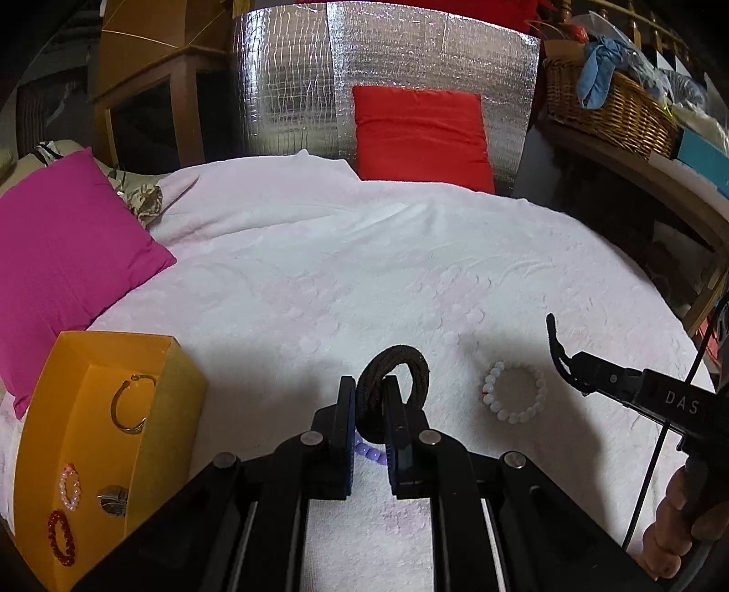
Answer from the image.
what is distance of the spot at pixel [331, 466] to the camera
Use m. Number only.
0.070

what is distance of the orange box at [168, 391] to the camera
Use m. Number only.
0.150

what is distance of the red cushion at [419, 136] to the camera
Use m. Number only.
0.647

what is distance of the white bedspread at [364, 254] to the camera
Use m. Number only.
0.358

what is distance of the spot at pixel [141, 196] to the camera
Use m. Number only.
0.354

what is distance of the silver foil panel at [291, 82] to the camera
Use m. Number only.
0.642

